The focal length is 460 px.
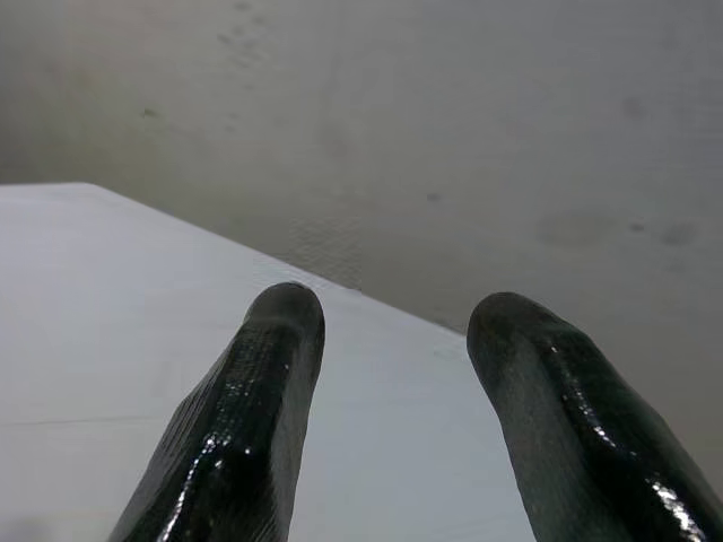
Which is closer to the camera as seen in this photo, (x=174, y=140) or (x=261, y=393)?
(x=261, y=393)

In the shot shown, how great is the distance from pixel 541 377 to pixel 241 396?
0.04m

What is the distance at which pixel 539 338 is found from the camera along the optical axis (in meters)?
0.07

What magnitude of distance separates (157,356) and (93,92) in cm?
82.7

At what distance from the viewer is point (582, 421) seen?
0.06 m

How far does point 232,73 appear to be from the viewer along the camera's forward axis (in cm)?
77.9

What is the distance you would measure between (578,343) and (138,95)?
0.98m

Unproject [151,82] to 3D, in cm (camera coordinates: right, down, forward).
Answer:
(-39.5, -34.8, 84.5)

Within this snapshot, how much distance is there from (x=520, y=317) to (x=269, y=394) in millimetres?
48

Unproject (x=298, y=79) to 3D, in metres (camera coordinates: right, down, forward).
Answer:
(-0.109, -0.316, 0.754)

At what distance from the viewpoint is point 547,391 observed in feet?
0.23

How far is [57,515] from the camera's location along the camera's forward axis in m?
0.21

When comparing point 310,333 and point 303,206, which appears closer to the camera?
point 310,333

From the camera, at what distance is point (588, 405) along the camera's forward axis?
62mm

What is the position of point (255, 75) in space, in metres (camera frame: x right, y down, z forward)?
(-0.183, -0.329, 0.768)

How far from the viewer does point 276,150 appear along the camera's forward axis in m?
0.78

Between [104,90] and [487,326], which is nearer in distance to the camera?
[487,326]

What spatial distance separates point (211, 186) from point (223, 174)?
3.5 cm

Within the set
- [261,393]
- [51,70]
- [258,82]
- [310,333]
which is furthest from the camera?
[51,70]

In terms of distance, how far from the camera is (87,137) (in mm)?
963

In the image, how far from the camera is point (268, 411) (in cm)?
6.0

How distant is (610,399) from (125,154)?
1.02 metres

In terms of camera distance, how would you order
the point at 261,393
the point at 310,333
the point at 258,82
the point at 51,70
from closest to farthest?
the point at 261,393
the point at 310,333
the point at 258,82
the point at 51,70
